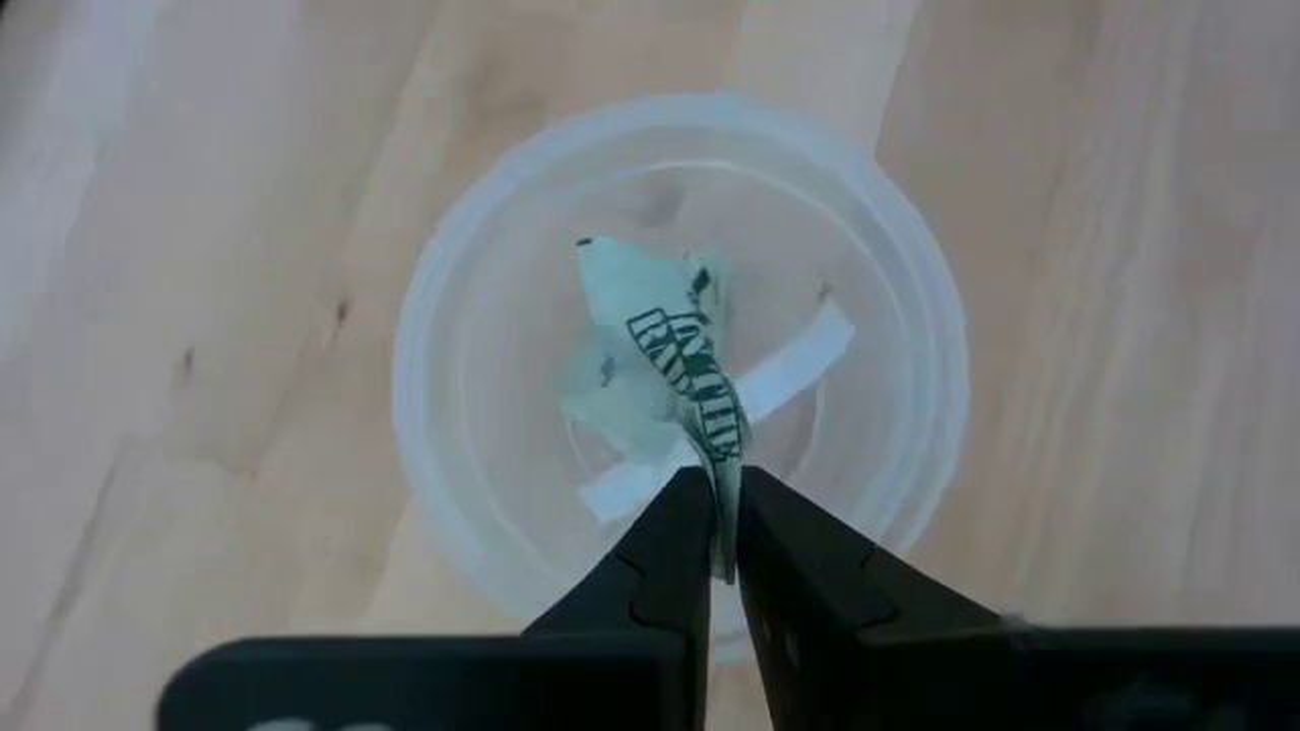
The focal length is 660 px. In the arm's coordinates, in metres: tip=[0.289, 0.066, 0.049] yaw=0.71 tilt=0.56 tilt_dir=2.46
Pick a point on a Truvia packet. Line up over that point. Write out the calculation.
Truvia packet: at (661, 366)
Going straight down, the gripper lands at: (721, 492)
Error right in the image: about -0.009 m
Error up in the image: about 0.019 m
Image right, in the arm's axes = (cos(yaw), sin(yaw)) = (cos(0.71), sin(0.71)) = (0.758, 0.652)
Image up, in the arm's axes = (-sin(yaw), cos(yaw)) = (-0.652, 0.758)
Move = error right * image right + error up * image up = -0.009 * (0.758, 0.652) + 0.019 * (-0.652, 0.758) = (-0.019, 0.009) m
New position = tip + move = (0.289, 0.066) + (-0.019, 0.009) = (0.270, 0.075) m
Distance to move = sqrt((-0.019)^2 + 0.009^2) = 0.021 m
Lined up to begin with (within 0.02 m)? 0.021 >= 0.02, so no
